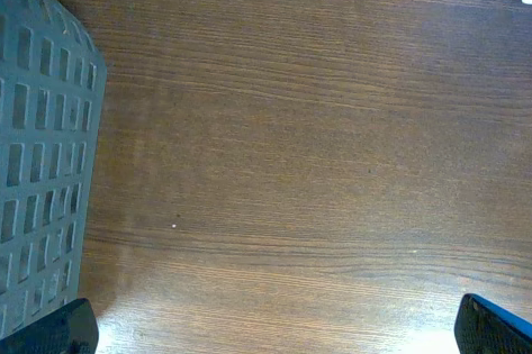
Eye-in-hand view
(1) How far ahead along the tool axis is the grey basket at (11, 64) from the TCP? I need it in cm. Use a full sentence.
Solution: The fingertips would draw even with the grey basket at (11, 64) after a forward move of 15.3 centimeters.
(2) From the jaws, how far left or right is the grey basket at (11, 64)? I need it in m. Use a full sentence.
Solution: The sideways correction needed to align the end effector with the grey basket at (11, 64) is 0.158 meters left.
